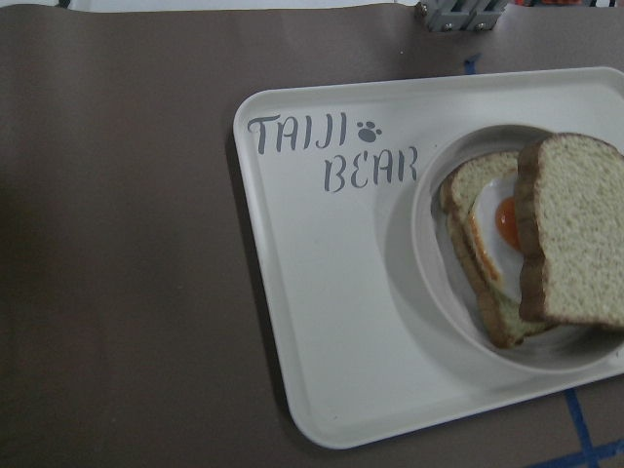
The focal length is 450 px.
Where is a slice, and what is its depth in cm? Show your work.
Pixel: (570, 175)
Opposite edges: (569, 134), (569, 323)
Span in the image = 323 − 134 = 189 px
Actual span ≈ 13.4 cm
Depth = focal length × actual span / span in the image = 450 × 13.4 / 189 = 31.9 cm
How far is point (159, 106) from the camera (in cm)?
33.8
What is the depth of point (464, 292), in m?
0.34
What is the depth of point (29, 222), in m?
0.30
